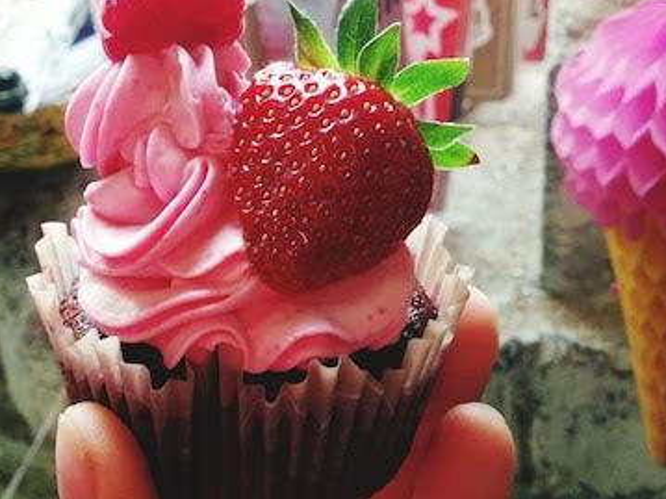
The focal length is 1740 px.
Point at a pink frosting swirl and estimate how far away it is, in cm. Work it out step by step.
Position in the image: (197, 227)
Opposite edges: (82, 86), (305, 360)
Apparent span = √((305 - 82)² + (360 - 86)²) = 353 px
Real span ≈ 5.2 cm
Distance from the camera = focal length · real span / apparent span = 1740 · 5.2 / 353 = 25.6 cm
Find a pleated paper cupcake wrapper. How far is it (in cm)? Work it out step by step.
Position in the image: (251, 429)
Opposite edges: (69, 396), (418, 418)
Apparent span = √((418 - 69)² + (418 - 396)²) = 350 px
Real span ≈ 5.3 cm
Distance from the camera = focal length · real span / apparent span = 1740 · 5.3 / 350 = 26.3 cm
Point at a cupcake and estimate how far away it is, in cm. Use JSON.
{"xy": [253, 247], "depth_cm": 24.7}
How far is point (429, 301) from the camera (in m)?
0.274
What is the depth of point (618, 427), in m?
0.347
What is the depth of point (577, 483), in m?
0.358
